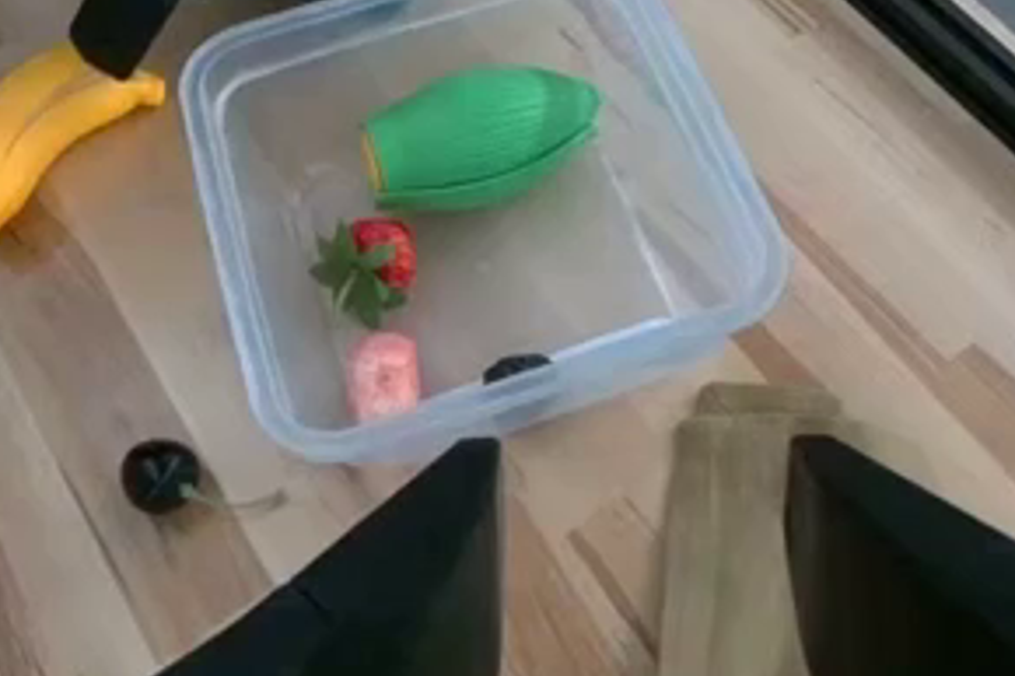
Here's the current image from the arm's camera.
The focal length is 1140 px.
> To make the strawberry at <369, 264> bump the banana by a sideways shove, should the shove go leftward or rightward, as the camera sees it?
leftward
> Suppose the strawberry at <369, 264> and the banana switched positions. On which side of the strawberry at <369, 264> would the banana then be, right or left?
right
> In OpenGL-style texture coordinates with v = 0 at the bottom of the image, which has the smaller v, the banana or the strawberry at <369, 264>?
the strawberry
